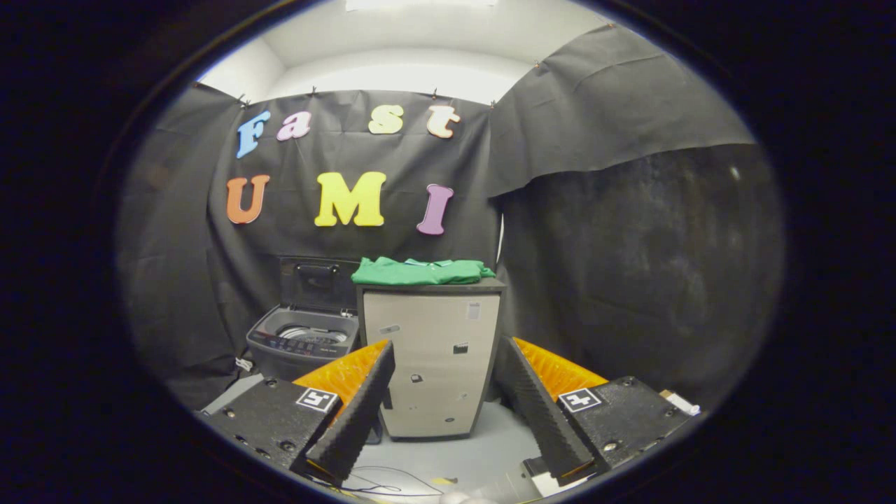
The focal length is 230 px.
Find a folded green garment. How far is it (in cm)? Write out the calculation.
Pixel: (420, 271)
Endpoints: (356, 270), (494, 275)
Apparent size = sqrt((494 - 356)**2 + (275 - 270)**2) = 138 px
True size ~ 38.3 cm
Distance from the camera = focal length * true size / apparent size = 230 * 38.3 / 138 = 63.8 cm
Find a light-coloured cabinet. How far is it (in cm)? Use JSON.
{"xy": [437, 365], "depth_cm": 54.8}
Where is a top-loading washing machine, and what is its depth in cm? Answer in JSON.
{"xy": [303, 344], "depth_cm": 52.0}
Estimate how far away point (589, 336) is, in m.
0.617
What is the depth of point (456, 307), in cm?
53.9
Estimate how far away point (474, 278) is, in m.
0.566
